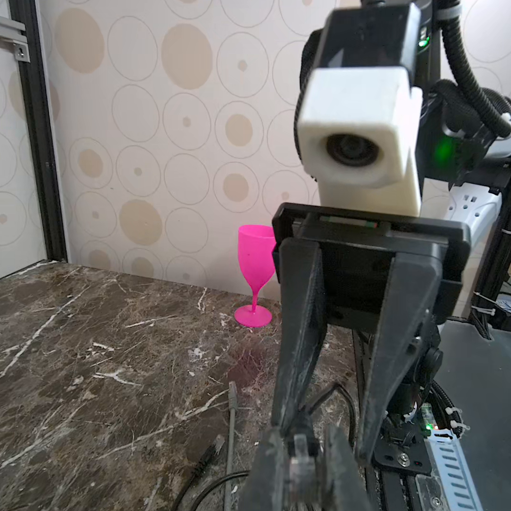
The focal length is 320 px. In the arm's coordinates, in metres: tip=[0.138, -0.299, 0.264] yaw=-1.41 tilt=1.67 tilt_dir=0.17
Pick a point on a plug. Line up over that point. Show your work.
Plug: pixel (301, 458)
Spot straight below the gripper: (298, 447)
Offset right in the picture ~ 0.000 m
Offset up in the picture ~ -0.007 m
Picture right, in the arm's axes = (cos(yaw), sin(yaw)) = (cos(-1.41), sin(-1.41)) = (0.160, -0.987)
Picture up, in the arm's axes = (-sin(yaw), cos(yaw)) = (0.987, 0.160)
Move = offset right * picture right + offset up * picture up = 0.000 * (0.160, -0.987) + (-0.007) * (0.987, 0.160) = (-0.007, -0.001) m
Target = tip + move = (0.138, -0.299) + (-0.007, -0.001) = (0.131, -0.300) m
Distance to move = sqrt((-0.007)**2 + (-0.001)**2) = 0.007 m
Lined up before moving (within 0.02 m)? 0.007 < 0.02, so yes
